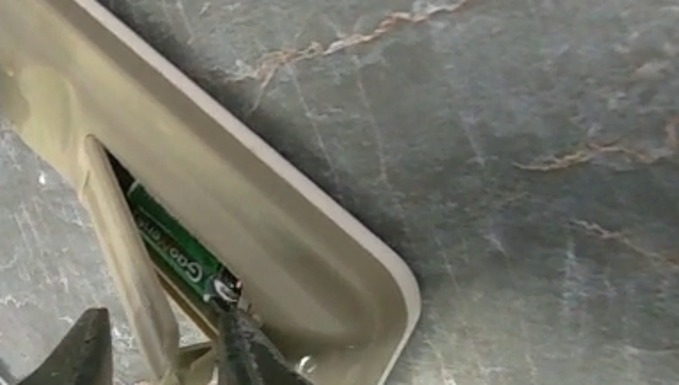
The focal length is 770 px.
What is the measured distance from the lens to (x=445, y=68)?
0.398 ft

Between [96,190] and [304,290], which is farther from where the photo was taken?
[96,190]

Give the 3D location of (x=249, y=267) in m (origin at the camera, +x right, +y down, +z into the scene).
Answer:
(-0.017, 0.014, 0.140)

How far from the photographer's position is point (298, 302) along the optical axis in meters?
0.135

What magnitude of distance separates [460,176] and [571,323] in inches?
1.08

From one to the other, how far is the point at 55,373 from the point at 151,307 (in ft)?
0.171

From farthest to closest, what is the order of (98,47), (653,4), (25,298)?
1. (25,298)
2. (98,47)
3. (653,4)

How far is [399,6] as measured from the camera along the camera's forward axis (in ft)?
0.404

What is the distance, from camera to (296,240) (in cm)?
13.6

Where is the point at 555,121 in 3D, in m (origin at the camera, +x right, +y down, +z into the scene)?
(0.028, -0.009, 0.113)

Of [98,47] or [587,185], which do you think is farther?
[98,47]

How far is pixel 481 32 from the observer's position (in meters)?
0.115

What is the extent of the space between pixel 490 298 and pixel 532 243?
0.56 inches

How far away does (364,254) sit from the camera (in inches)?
5.31

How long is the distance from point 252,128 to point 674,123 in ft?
0.266

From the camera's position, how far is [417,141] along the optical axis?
0.428 ft

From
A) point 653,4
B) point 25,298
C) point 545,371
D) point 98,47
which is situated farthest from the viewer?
point 25,298

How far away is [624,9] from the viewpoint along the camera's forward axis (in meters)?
0.101

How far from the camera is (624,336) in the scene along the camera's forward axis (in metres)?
0.118

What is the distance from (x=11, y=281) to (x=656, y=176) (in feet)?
0.956

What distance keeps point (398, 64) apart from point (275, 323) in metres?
0.050

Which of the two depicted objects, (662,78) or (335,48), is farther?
(335,48)

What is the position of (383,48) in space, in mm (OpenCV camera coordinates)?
(6, -23, 128)
